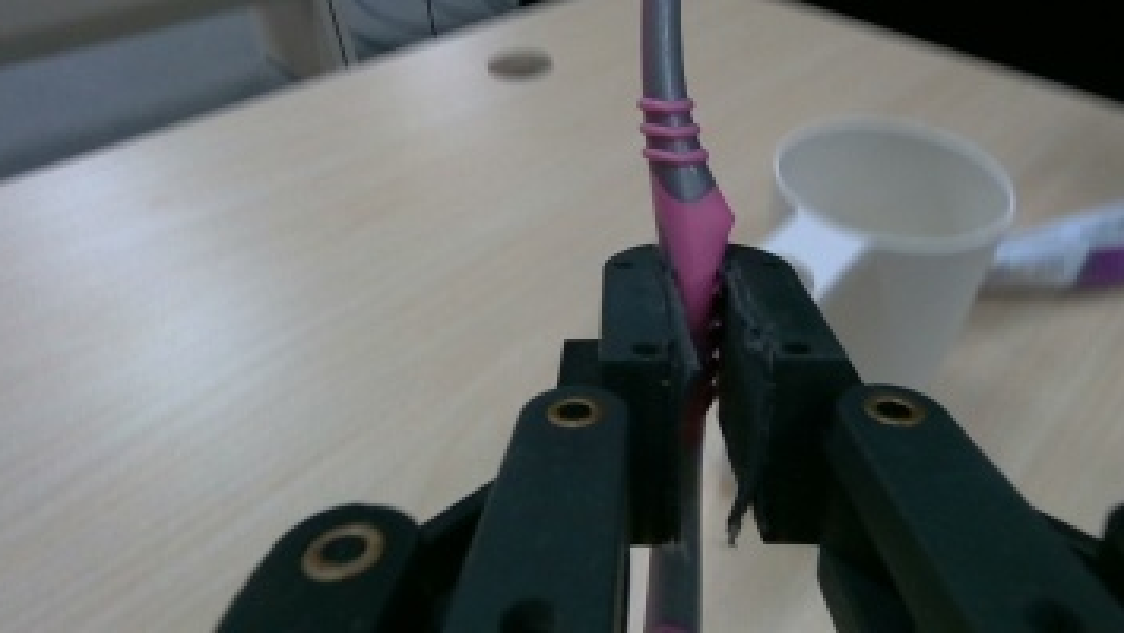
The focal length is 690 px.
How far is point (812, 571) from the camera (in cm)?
22.0
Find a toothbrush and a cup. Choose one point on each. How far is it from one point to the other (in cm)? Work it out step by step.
Toothbrush: pixel (694, 216), depth ≈ 9.7 cm
Cup: pixel (894, 197), depth ≈ 26.1 cm
Gap in the image plane ≈ 9.1 cm
Depth gap = 26.1 − 9.7 = 16.4 cm
Total distance = √(gap in the image plane² + depth gap²) = √(9.1² + 16.4²) = 18.8 cm
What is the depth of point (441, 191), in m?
0.38
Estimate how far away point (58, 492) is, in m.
0.24
